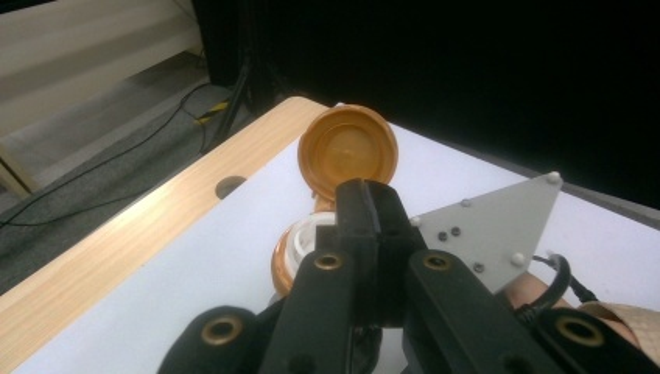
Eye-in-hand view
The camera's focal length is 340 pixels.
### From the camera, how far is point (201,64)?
78.7 in

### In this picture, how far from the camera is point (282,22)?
47.4 in

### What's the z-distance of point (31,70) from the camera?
44.1 in

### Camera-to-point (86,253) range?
15.6 in

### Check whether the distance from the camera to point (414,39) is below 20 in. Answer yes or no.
No

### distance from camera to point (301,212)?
17.0 in

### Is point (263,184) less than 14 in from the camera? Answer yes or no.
No

